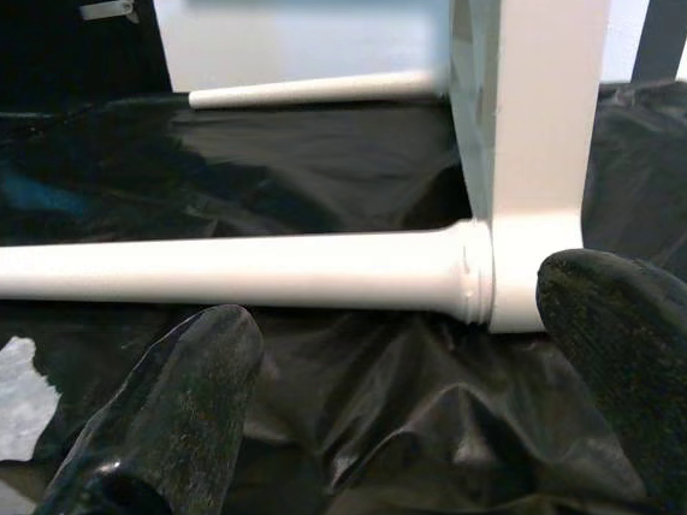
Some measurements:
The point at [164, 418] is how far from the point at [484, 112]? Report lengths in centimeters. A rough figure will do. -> 18
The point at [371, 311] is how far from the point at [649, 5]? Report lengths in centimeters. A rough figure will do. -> 79
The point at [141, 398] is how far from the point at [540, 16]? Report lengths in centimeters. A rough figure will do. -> 17
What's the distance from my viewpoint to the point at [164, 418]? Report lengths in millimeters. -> 64
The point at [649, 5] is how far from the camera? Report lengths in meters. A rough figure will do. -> 0.72
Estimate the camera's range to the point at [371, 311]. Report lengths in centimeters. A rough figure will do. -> 23
